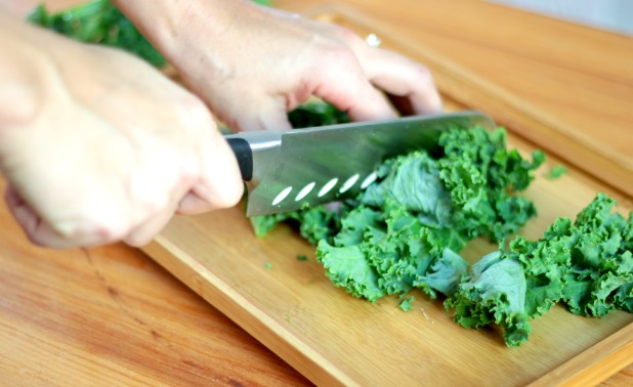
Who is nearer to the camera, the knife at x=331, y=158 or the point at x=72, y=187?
It's the point at x=72, y=187.

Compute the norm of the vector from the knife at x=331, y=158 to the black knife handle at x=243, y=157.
Around 2.9 in, point to point.

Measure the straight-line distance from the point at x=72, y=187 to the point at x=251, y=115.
roughly 10.0 in

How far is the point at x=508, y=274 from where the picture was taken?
Maybe 28.3 in.

